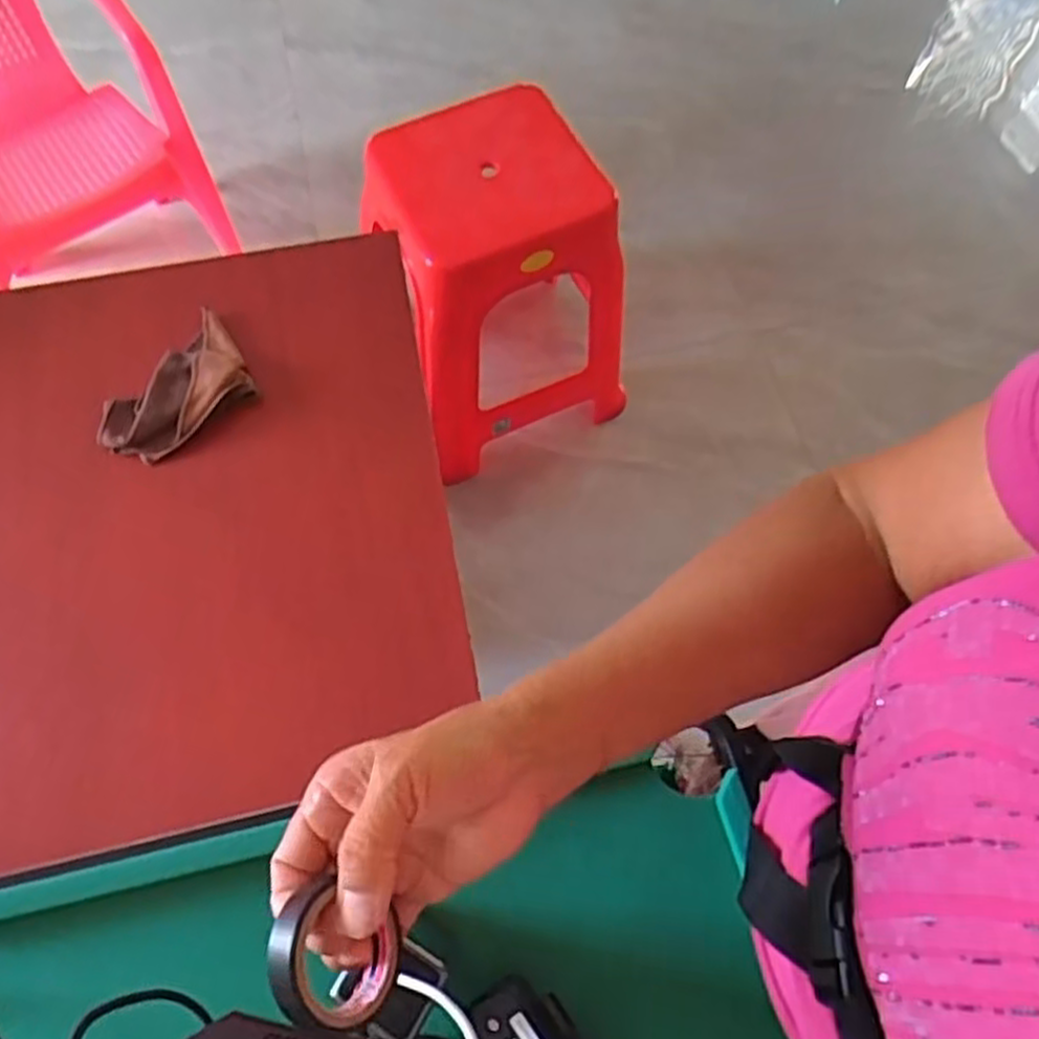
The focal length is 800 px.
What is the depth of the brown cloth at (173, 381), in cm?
85.5
